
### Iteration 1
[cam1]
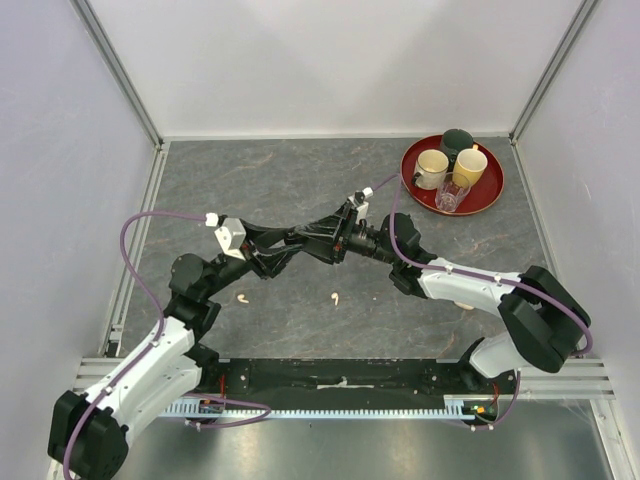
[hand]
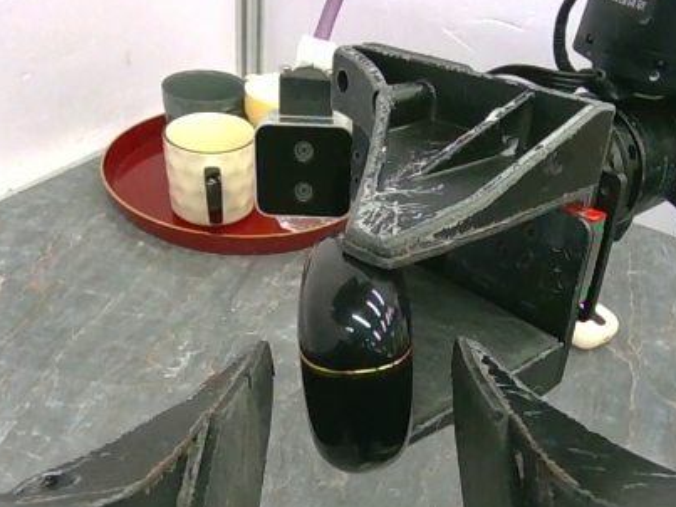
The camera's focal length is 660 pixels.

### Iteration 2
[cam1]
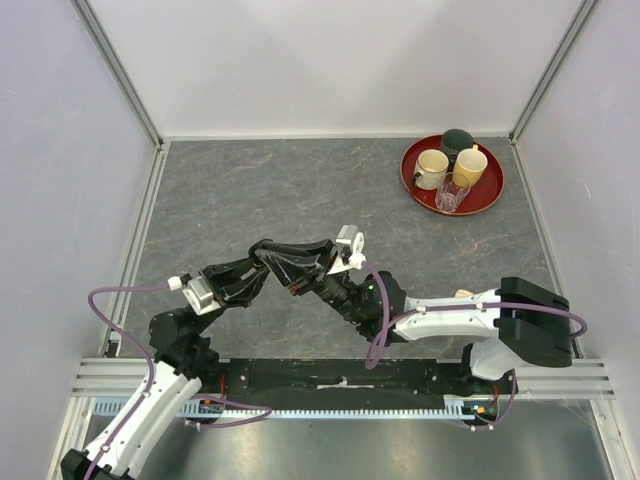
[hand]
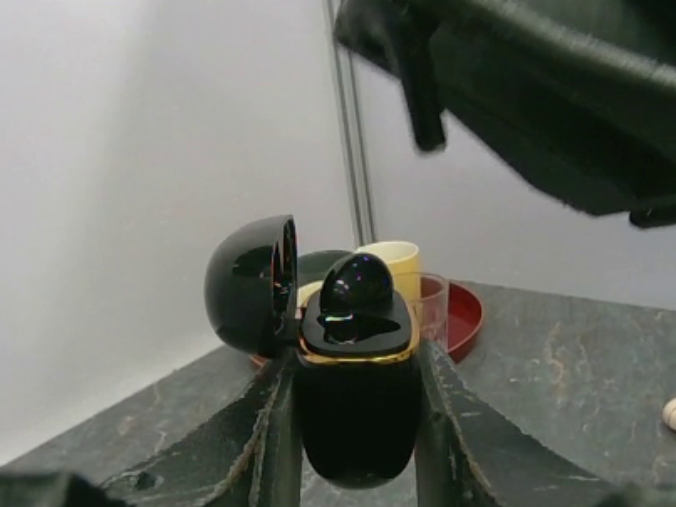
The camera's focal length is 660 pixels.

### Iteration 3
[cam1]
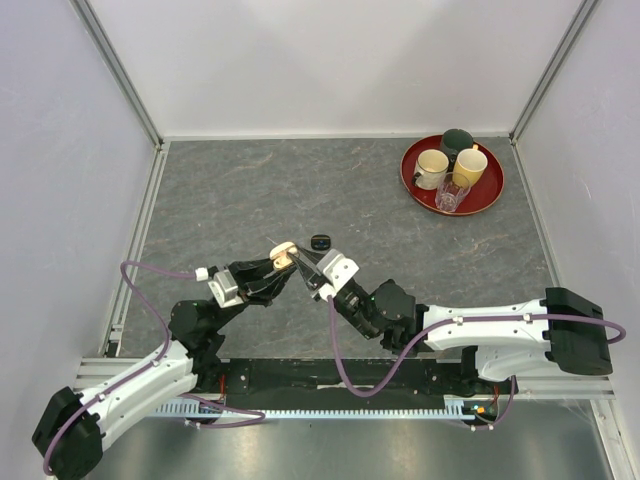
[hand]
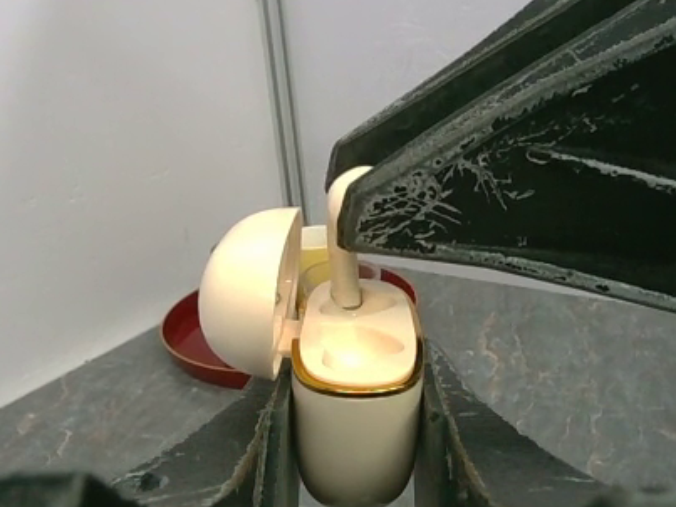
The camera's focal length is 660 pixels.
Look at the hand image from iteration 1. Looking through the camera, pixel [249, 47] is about 0.967 m away.
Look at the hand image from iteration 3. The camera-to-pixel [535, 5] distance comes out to 0.139 m.
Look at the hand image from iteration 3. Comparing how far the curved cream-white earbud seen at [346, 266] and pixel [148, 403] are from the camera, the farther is pixel [148, 403].
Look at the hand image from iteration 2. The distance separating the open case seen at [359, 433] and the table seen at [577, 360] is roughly 0.641 m.
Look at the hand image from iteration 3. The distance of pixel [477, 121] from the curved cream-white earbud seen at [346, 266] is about 0.036 m.
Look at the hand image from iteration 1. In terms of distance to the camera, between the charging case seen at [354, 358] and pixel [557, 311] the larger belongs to pixel [557, 311].
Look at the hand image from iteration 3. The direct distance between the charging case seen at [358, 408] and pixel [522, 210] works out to 0.049 m.
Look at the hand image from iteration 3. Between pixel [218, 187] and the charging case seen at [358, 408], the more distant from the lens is pixel [218, 187].
